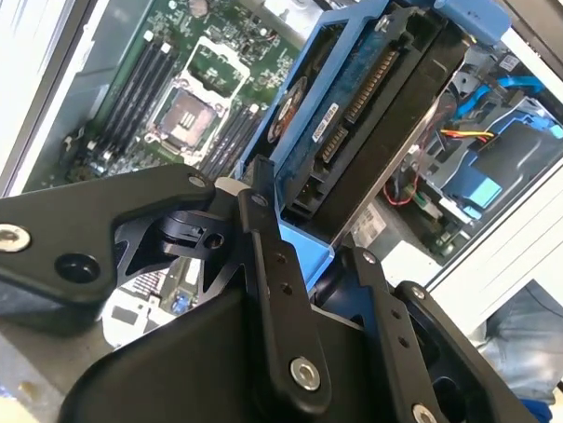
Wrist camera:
Input: The spot at pixel [394, 63] is it farther from camera than the spot at pixel [152, 357]?
Output: Yes
Input: Given the spot at pixel [2, 141] and the spot at pixel [405, 138], return the one closer to the camera.
Output: spot at pixel [405, 138]
Input: Can you tell me whether the spot at pixel [243, 315] or the spot at pixel [529, 243] is closer to the camera?
Output: spot at pixel [243, 315]
Input: Tell me the distance from the camera to the spot at pixel [150, 252]. I need it in inches. No need to be exact. Digits only.
Output: 4
Input: Length of the straight line joining the spot at pixel [405, 138] and the spot at pixel [529, 243]? I need it in inches. No need to be exact. Digits only.
Output: 24
